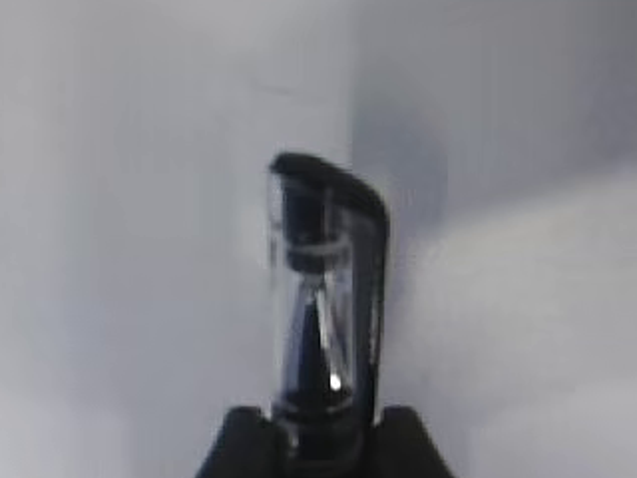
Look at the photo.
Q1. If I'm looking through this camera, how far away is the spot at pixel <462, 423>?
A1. It's about 0.134 m away.

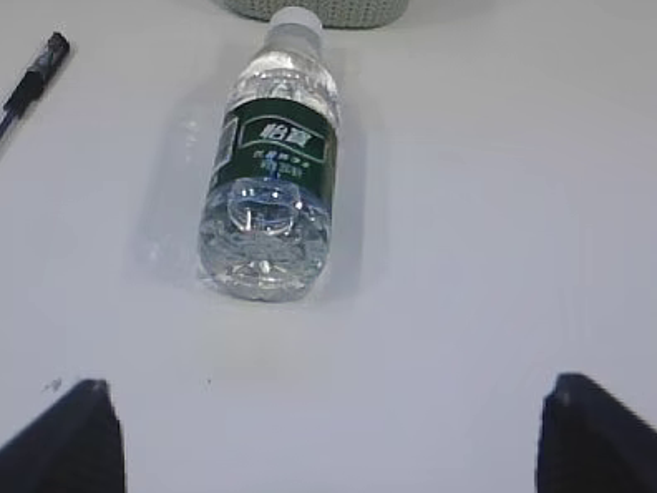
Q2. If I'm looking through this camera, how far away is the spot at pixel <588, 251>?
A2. It's about 0.420 m away.

